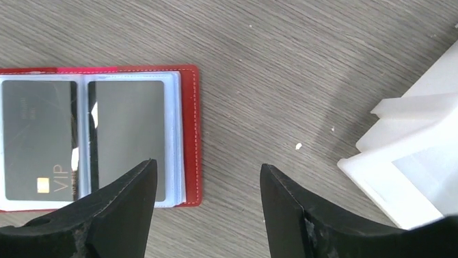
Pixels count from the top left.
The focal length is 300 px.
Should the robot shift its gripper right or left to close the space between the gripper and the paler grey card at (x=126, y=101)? left
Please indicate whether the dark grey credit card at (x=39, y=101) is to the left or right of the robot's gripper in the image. left
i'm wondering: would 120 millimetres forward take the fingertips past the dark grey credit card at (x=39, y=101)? yes
